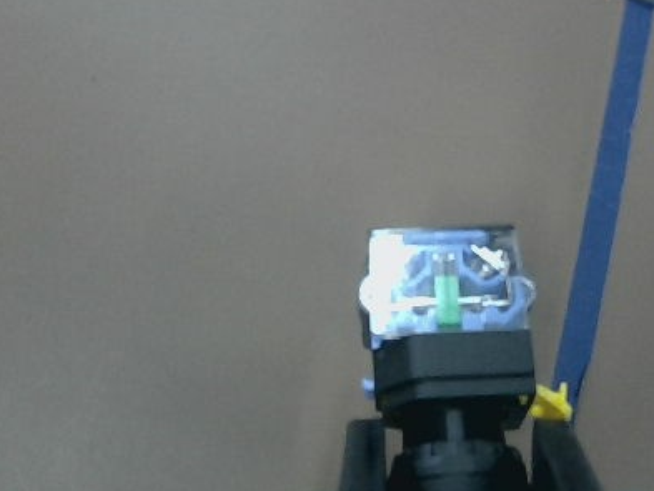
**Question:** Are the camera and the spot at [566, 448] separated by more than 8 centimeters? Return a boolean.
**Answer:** True

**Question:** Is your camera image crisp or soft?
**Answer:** Soft and a bit blurry

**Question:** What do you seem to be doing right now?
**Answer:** I seem to be holding or handling a small black device with a clear-topped section.

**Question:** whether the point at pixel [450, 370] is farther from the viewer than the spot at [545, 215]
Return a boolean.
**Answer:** False

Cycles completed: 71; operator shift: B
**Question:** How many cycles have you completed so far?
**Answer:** 71 cycles

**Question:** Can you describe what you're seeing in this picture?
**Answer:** A black device with a clear-topped section showing blue, white and green parts sits at the gripper over a plain brownish surface, with a small yellow piece beside it and a strip of blue tape to the right.

